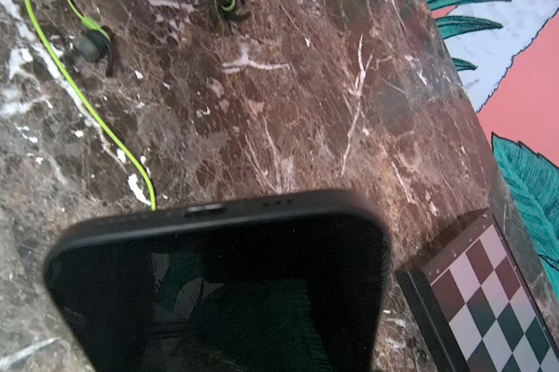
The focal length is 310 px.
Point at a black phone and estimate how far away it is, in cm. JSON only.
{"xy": [217, 305], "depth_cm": 6.7}
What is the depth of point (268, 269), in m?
0.062
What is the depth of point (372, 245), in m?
0.059
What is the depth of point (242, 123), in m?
0.250
